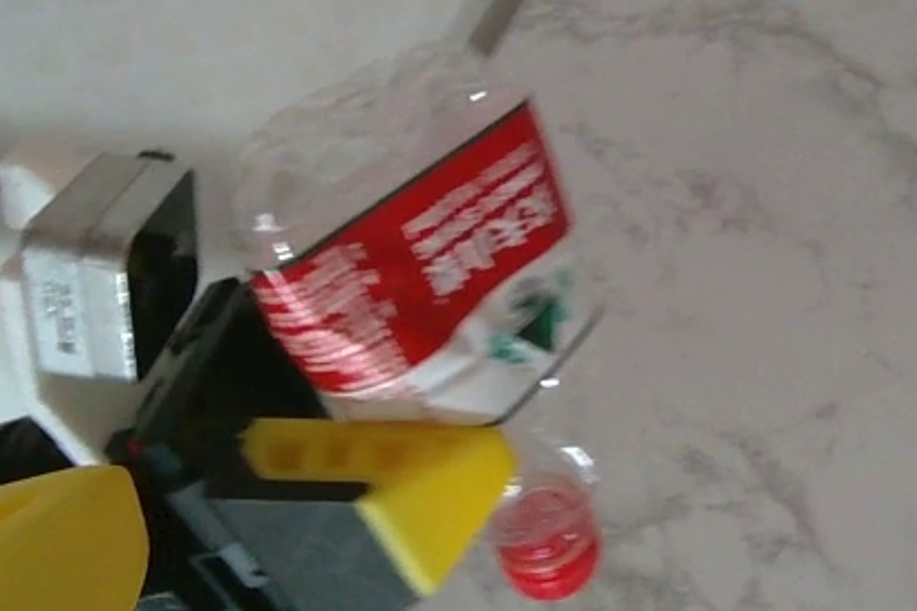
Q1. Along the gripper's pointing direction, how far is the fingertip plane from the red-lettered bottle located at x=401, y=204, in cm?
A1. 10.4 cm

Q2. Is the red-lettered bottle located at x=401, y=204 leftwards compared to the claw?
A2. yes

